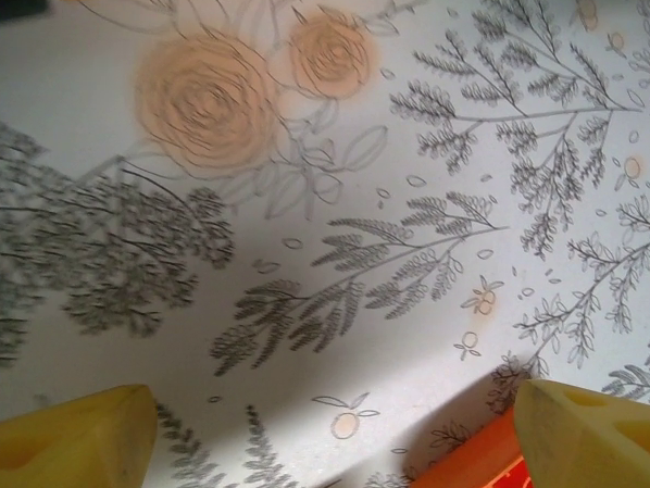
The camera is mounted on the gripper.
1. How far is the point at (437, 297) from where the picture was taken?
Close to 14.3 cm.
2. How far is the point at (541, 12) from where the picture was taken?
Close to 16.6 cm.
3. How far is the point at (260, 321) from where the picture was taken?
Close to 12.2 cm.
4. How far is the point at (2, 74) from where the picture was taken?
Close to 10.5 cm.
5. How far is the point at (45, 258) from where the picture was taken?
Close to 10.5 cm.
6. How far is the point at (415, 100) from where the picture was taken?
Close to 14.4 cm.
